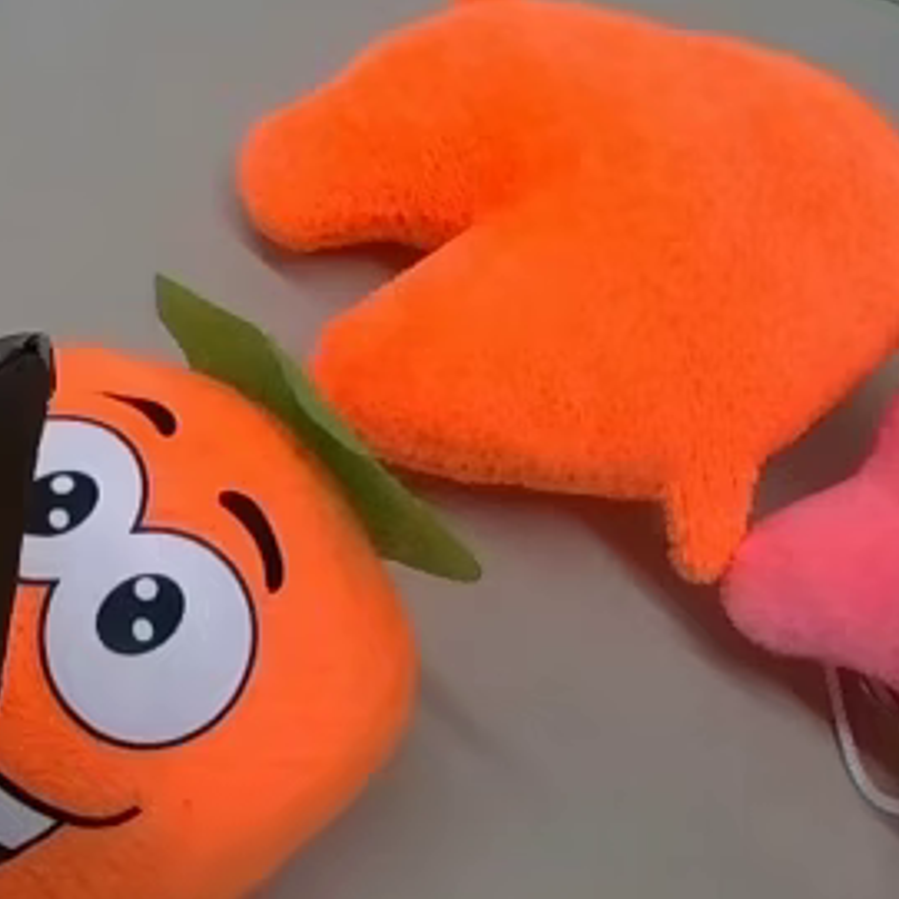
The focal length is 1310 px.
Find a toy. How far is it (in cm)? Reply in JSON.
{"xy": [675, 230], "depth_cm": 19.4}
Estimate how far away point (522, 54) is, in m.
0.209
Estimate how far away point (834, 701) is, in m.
0.195
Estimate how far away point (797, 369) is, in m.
0.193
